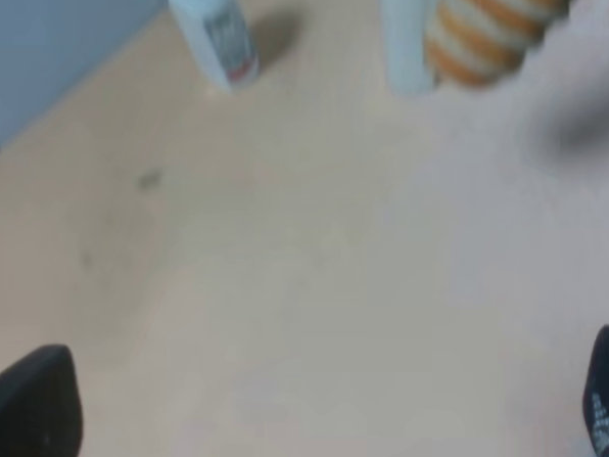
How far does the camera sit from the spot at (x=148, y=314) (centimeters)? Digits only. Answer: 52.1
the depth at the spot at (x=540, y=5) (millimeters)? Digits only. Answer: 306
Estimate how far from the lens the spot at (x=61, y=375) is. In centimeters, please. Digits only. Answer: 11.6
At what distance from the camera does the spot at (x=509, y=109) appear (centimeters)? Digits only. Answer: 57.0
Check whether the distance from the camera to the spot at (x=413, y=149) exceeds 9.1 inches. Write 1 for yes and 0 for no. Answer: 1
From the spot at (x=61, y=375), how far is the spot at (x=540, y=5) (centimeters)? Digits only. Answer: 28.3
